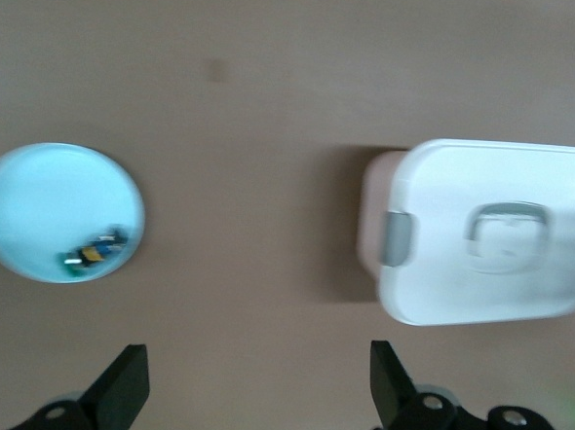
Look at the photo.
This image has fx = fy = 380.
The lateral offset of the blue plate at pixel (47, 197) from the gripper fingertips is 0.30 meters left.
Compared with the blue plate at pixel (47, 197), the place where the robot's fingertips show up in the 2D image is lower.
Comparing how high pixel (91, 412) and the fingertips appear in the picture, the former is lower.
